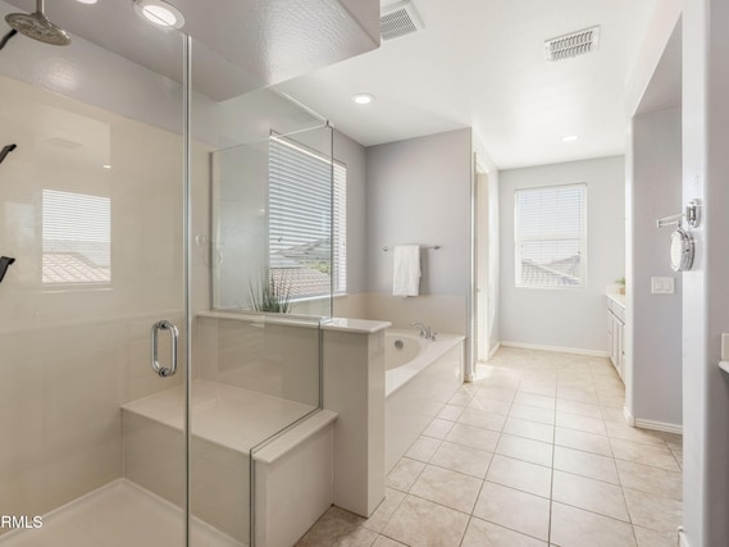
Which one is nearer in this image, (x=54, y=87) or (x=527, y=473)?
(x=54, y=87)

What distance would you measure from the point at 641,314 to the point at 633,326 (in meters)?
0.10

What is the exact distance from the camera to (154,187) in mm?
2115

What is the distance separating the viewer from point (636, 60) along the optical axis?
7.94 feet

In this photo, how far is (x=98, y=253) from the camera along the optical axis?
1.91 m

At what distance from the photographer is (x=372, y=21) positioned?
1.62 m

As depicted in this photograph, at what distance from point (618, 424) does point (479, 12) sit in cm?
308

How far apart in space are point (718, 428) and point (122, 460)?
279 cm

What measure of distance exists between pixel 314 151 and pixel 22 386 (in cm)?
208

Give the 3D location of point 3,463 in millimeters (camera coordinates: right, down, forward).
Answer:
(-1673, 877, 1582)

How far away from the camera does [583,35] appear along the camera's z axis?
2.17 metres

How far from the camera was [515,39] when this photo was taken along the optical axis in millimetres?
2195

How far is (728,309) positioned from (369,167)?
3548 millimetres

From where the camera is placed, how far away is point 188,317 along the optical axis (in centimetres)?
187

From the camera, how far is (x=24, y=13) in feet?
5.12

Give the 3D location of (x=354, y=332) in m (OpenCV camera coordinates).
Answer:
(-0.05, 0.30, 1.78)

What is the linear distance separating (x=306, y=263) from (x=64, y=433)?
157 centimetres

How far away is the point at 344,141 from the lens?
3872 millimetres

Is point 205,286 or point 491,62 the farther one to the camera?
point 491,62

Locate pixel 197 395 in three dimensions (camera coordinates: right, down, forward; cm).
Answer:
(-88, 64, 182)
